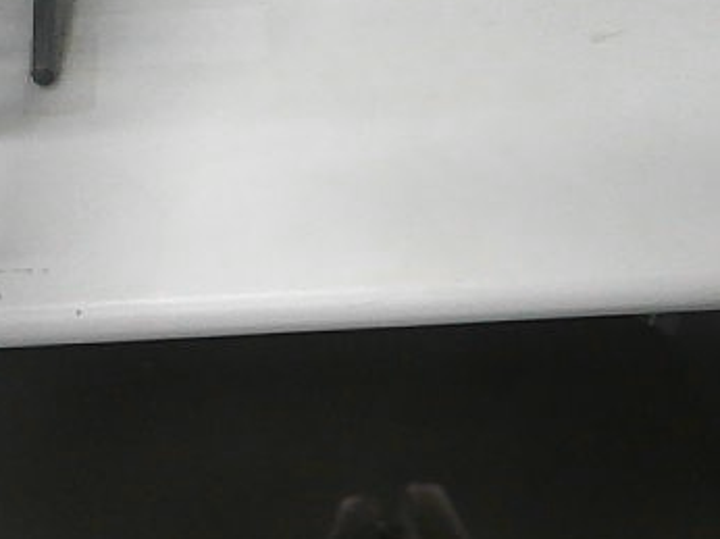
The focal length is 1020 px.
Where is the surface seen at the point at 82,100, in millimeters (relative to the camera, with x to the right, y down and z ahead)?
(-119, -72, 446)

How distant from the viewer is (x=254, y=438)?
3.835ft

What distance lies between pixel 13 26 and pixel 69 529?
2.634ft

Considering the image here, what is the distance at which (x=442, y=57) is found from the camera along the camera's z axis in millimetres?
449

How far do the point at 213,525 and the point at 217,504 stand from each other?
23mm

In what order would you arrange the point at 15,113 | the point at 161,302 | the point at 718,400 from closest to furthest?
the point at 161,302 → the point at 15,113 → the point at 718,400

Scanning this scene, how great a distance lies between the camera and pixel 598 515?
3.613ft

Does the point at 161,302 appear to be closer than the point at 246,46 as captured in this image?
Yes

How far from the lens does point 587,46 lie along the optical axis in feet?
1.471

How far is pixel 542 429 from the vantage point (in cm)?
114.8

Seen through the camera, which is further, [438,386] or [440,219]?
[438,386]

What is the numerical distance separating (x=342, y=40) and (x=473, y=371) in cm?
77.4

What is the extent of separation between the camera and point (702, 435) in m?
1.133

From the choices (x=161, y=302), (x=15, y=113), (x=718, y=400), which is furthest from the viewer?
(x=718, y=400)

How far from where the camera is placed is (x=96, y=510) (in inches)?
45.30

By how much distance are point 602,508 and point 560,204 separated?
0.769 m

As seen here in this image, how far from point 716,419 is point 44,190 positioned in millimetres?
912

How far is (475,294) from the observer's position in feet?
1.304

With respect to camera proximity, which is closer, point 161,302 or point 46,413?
point 161,302

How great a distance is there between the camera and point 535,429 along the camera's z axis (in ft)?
3.767

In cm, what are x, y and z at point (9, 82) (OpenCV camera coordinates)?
(-15.2, -8.1, 45.2)

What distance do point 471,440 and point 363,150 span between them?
30.29 inches

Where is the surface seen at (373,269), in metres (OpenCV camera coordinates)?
(0.005, 0.000, 0.403)
